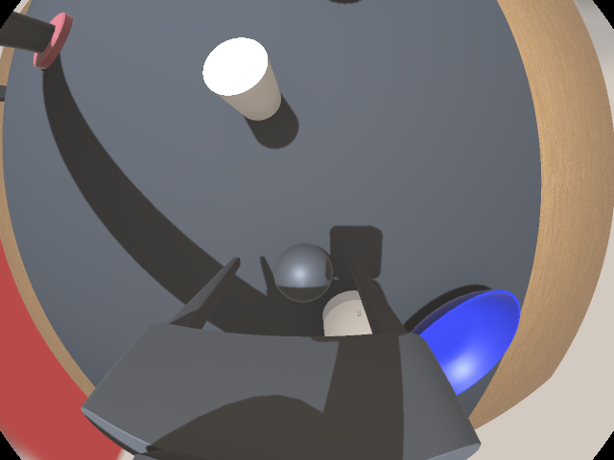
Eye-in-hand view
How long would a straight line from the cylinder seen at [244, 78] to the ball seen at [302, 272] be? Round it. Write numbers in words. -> eleven centimetres
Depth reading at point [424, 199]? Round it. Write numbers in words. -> seventeen centimetres
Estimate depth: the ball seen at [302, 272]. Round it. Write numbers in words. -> fourteen centimetres
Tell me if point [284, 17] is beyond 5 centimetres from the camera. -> yes
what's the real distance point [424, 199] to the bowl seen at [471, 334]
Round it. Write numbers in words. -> nineteen centimetres
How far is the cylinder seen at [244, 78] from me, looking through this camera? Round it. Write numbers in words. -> nine centimetres
